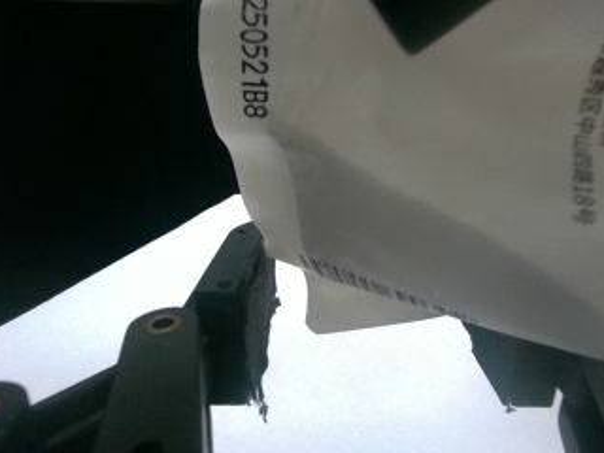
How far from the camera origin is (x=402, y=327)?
279mm

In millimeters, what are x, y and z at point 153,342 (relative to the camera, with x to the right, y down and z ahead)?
(-23, 18, 67)

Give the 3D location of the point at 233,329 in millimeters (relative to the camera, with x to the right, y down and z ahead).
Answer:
(-12, 19, 76)

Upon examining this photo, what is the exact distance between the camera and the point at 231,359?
7.8 cm

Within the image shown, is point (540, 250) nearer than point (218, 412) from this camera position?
Yes

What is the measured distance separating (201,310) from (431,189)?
4.6 cm

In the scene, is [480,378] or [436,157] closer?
[436,157]

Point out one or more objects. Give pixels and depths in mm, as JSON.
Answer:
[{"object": "white bag", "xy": [495, 161], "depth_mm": 51}]

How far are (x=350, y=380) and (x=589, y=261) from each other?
21.4 centimetres

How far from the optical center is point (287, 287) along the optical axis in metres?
0.35

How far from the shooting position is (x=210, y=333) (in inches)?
3.02

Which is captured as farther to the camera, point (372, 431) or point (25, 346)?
point (25, 346)

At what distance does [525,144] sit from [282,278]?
1.055 ft

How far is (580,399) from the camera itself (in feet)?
0.20

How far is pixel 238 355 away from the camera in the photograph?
0.08 meters

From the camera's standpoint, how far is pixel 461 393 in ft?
0.73

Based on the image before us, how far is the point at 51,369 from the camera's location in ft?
0.97

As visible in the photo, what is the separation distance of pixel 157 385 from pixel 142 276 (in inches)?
14.74
